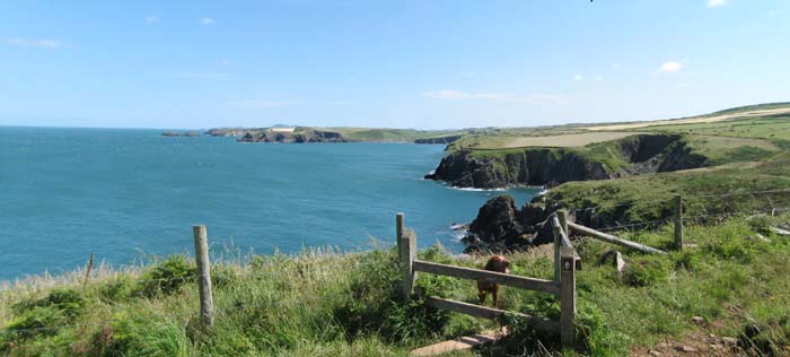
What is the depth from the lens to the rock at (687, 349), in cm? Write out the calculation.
Edges: (674, 348), (697, 349)
Real span parallel to the image plane ~ 32.4 cm
Apparent span = sqrt((697 - 674)**2 + (349 - 348)**2) = 23 px
Focal length ~ 480 px
Distance = focal length * real span / apparent span = 480 * 32.4 / 23 = 676.2 cm
